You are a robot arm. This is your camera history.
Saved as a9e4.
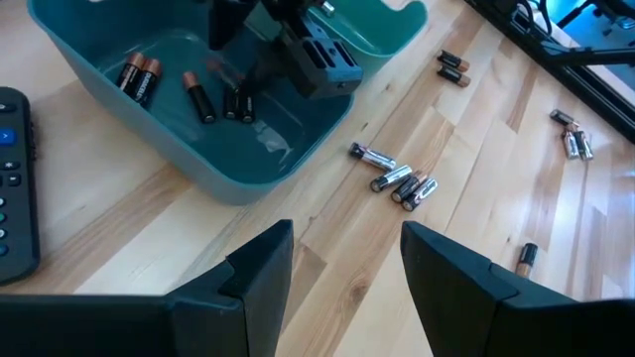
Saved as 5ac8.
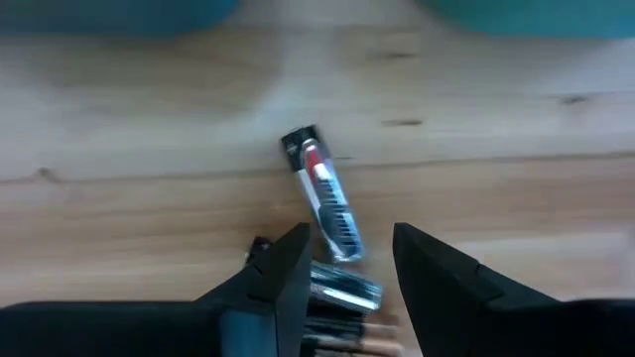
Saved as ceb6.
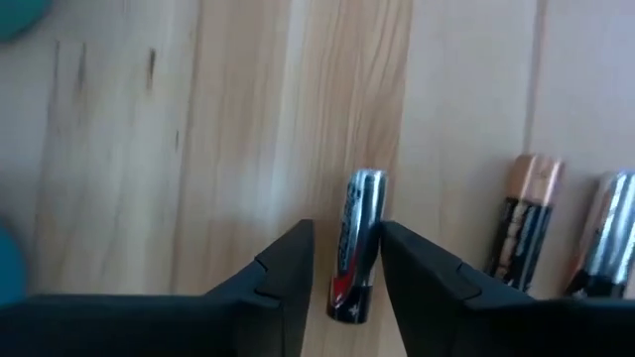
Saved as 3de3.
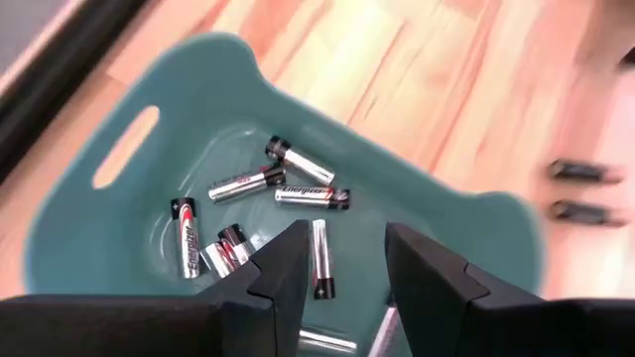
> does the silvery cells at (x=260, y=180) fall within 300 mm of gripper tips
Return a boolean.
True
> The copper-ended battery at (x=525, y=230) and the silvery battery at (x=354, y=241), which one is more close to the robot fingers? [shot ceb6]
The silvery battery.
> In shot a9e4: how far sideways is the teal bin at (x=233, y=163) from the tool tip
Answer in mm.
87 mm to the left.
